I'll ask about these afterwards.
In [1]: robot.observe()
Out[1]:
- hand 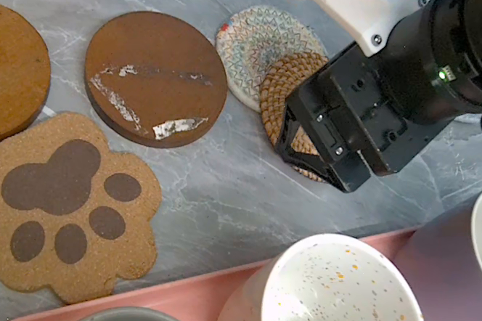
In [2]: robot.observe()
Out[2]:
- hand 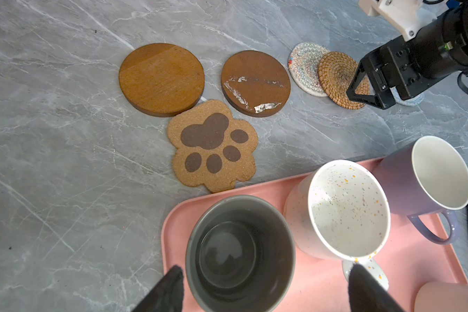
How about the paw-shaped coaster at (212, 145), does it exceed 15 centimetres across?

Nope.

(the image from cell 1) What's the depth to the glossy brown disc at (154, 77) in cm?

Roughly 36.7 centimetres from the viewpoint.

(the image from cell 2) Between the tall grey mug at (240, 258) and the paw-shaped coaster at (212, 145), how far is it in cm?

13.6 centimetres

